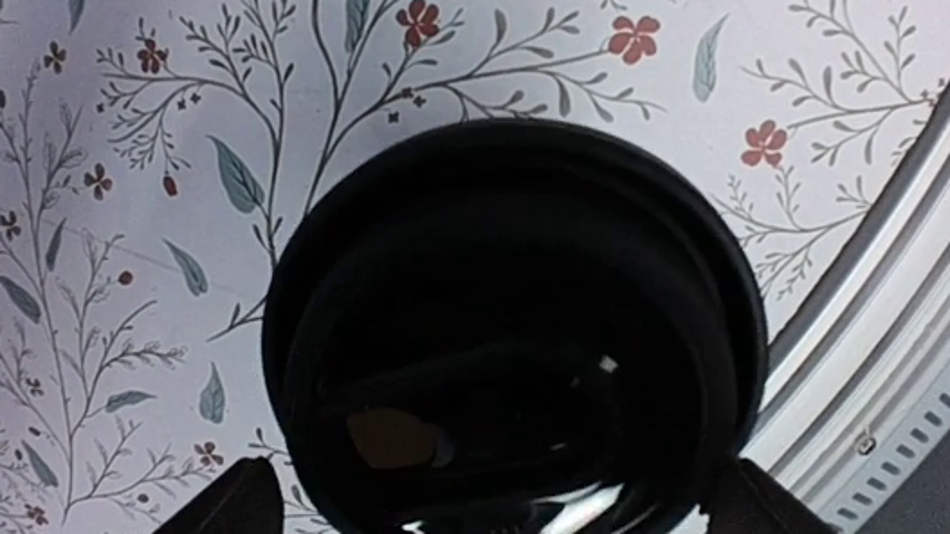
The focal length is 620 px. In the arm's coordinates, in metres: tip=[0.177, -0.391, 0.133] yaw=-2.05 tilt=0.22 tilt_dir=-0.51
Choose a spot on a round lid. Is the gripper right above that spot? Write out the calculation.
Round lid: pixel (516, 332)
Going straight down, the gripper lands at: (494, 492)
Gap right in the image: about 0.004 m
Gap up in the image: about 0.029 m
Image right, in the arm's axes = (cos(yaw), sin(yaw)) = (cos(-2.05), sin(-2.05)) = (-0.461, -0.887)
Image up, in the arm's axes = (-sin(yaw), cos(yaw)) = (0.887, -0.461)
Move = gap right * image right + gap up * image up = 0.004 * (-0.461, -0.887) + 0.029 * (0.887, -0.461) = (0.024, -0.017) m
Goal = tip + move = (0.177, -0.391) + (0.024, -0.017) = (0.201, -0.408) m
Length of the move = sqrt(0.024^2 + (-0.017)^2) = 0.029 m
Lined up (within 0.02 m)? 0.029 >= 0.02, so no
